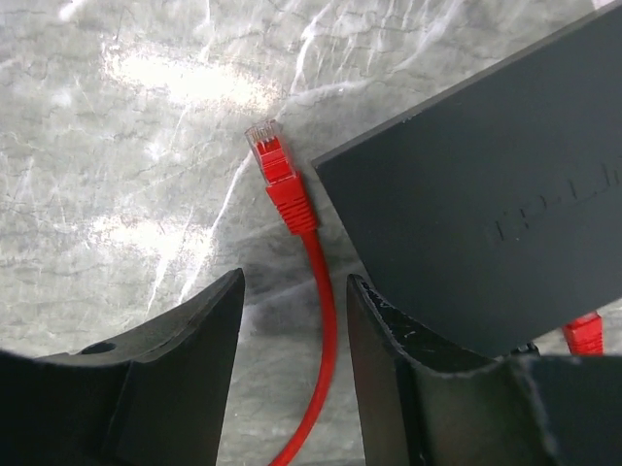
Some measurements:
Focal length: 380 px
- the red plug located at (584, 332) lateral side: right
